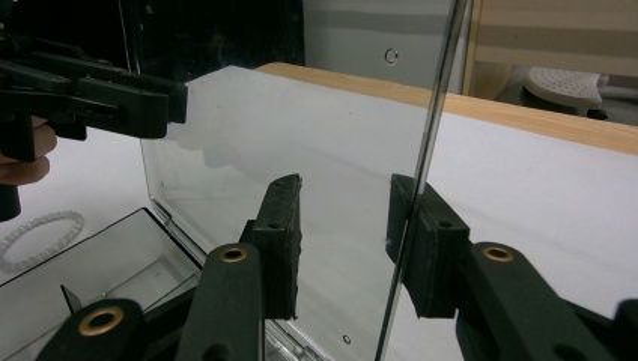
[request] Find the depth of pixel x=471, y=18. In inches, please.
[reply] Its depth is about 48.3 in.
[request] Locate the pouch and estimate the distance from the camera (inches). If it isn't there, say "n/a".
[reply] n/a
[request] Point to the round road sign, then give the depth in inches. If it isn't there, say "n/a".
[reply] n/a
